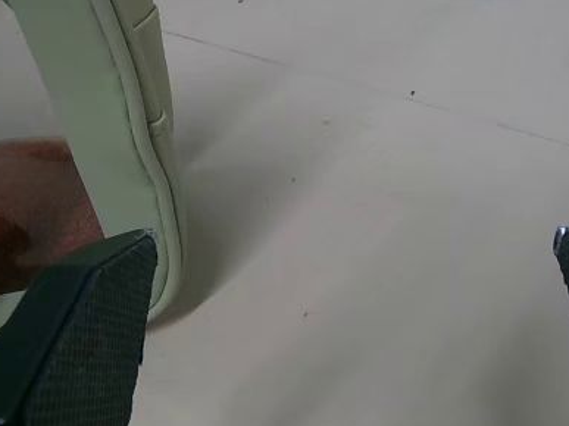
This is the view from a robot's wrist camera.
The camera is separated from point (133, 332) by 89 mm.
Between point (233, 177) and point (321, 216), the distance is 44 mm.
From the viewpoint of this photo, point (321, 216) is 221 mm away.
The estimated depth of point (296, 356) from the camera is 179 mm.
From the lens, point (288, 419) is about 165 mm away.
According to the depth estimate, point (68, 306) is 71 mm from the camera.
